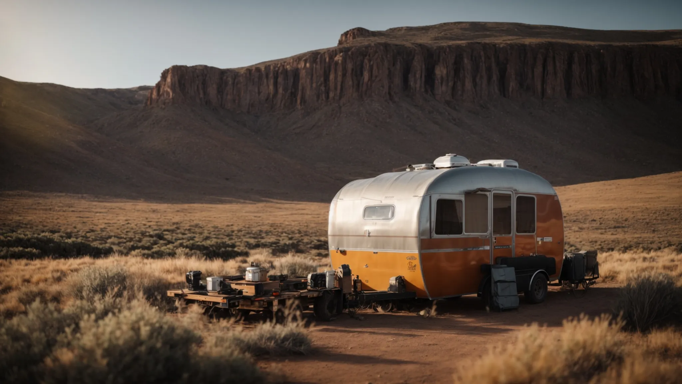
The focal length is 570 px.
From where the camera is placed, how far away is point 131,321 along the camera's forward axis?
5.27 metres

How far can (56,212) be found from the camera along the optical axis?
133 ft

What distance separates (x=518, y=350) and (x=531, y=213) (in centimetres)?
680

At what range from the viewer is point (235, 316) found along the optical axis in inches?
388

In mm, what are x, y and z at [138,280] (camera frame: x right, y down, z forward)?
(-3999, 1742, 11172)

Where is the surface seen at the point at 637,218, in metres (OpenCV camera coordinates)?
(17.09, 1.53, 32.72)

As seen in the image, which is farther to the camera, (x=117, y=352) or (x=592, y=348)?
(x=592, y=348)

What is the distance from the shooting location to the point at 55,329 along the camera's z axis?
19.7ft

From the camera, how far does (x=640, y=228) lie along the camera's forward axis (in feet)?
101

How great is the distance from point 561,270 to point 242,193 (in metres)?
52.9

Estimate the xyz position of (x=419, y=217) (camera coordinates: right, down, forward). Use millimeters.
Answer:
(1394, 451, 10039)

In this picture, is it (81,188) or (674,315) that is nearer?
(674,315)

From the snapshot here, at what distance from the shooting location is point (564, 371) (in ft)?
17.6

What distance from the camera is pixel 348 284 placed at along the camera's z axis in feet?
33.3

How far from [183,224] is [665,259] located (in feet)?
87.5

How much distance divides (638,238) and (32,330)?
28.1 meters

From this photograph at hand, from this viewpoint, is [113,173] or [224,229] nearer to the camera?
[224,229]

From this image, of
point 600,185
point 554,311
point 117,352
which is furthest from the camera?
point 600,185

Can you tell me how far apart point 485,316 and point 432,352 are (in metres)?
3.14

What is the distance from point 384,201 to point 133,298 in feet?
16.2

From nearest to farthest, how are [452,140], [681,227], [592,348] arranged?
[592,348] → [681,227] → [452,140]

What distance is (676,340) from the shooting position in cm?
728

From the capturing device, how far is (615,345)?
644 cm
